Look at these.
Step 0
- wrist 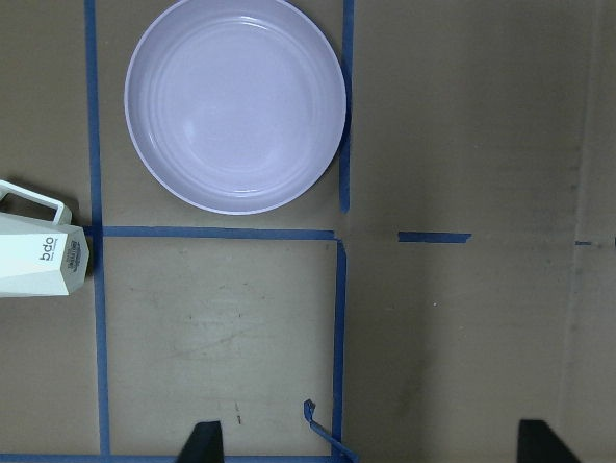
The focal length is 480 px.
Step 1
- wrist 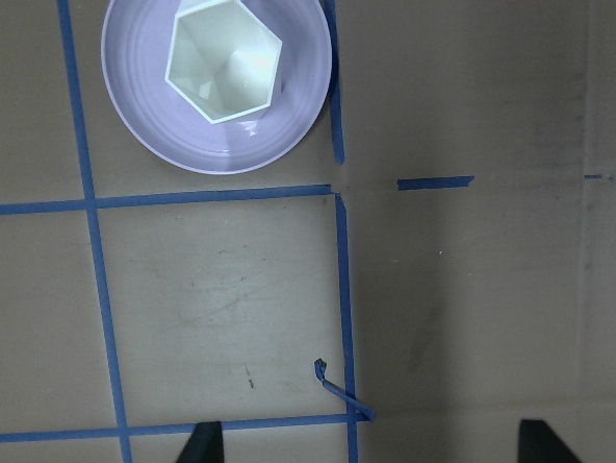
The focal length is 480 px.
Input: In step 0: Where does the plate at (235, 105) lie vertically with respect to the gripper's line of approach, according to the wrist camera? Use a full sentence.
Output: In gripper coordinates, the vertical delta from the gripper's pointing axis to the plate at (235, 105) is 16.4 centimeters up.
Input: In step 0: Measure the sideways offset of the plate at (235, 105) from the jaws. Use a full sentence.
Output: Centering the tool tip on the plate at (235, 105) calls for a sideways translation of 10.8 centimeters left.
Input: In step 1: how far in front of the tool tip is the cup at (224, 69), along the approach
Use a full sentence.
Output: The axial distance from the jaws to the cup at (224, 69) is 30.1 centimeters.
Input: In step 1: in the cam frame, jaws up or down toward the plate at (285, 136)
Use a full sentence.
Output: In image space, the end effector points at the plate at (285, 136) after moving up.
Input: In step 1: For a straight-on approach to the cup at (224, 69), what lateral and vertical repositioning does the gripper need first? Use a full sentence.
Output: The lateral and vertical move bringing the gripper in line with the cup at (224, 69) is 11.5 centimeters left and 19.4 centimeters up.
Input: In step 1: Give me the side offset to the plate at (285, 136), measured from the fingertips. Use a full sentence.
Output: The off-center distance of the plate at (285, 136) from the gripper centerline is 5.9 centimeters left.
